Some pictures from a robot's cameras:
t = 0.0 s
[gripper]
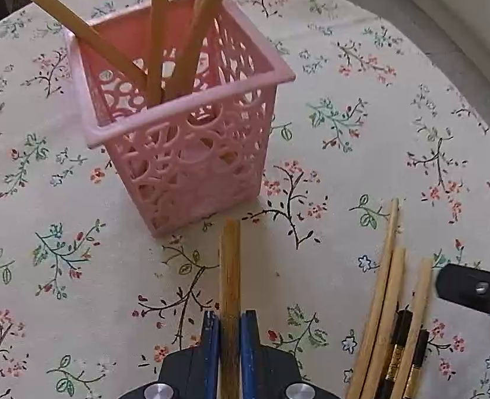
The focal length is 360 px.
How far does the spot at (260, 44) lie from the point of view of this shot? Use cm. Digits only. 13.5
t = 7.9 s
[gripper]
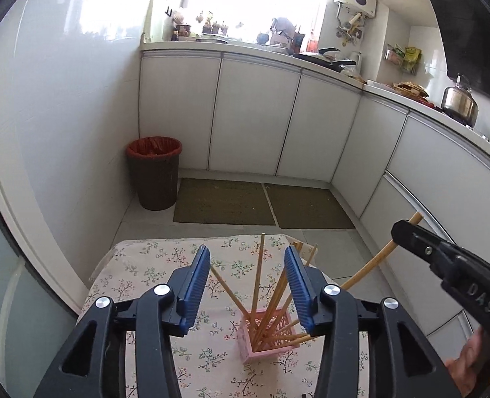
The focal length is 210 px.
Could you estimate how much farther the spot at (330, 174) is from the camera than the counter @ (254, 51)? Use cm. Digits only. 49.6
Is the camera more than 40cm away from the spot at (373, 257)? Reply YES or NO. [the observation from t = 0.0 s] NO
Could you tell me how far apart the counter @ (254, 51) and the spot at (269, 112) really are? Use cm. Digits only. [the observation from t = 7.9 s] 32.9
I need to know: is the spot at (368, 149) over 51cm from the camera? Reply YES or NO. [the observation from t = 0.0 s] NO
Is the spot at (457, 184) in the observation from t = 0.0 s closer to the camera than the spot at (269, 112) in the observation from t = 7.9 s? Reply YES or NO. YES
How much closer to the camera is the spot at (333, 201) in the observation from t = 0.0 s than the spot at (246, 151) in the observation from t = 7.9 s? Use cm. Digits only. 90.8
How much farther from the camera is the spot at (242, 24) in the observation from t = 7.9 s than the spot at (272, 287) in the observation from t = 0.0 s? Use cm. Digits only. 93.0
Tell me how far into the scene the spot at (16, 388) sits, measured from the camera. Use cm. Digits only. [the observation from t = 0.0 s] 15.0
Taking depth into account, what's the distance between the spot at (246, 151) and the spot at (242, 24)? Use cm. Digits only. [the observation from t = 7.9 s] 103.8
